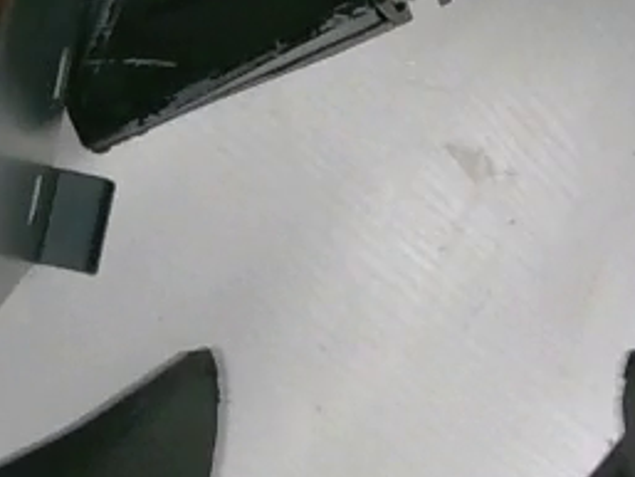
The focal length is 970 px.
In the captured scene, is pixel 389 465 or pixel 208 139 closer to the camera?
pixel 208 139

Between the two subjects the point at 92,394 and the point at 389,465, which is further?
the point at 389,465

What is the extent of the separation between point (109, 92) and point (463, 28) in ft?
0.423

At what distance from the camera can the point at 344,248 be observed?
1.035 feet

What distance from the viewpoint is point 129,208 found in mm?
298

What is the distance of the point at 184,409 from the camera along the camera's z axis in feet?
0.429

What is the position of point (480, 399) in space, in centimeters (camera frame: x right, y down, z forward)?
(5.7, 5.6, 33.5)

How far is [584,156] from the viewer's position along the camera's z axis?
1.088ft

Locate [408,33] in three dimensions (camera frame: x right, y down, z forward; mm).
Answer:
(30, -65, 310)

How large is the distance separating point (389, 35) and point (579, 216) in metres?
0.093

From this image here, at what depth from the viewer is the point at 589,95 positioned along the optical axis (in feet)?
1.079

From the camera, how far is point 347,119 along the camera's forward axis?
0.310m

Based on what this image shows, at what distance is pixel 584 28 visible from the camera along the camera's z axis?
1.066ft

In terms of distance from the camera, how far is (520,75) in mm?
322

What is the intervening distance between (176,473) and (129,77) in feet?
0.425

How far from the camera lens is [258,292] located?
0.311 meters

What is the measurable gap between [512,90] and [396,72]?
1.63 inches

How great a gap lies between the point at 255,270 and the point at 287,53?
0.103 metres

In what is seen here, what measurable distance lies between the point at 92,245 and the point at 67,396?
74 millimetres

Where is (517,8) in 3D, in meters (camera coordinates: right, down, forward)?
(0.067, -0.076, 0.318)
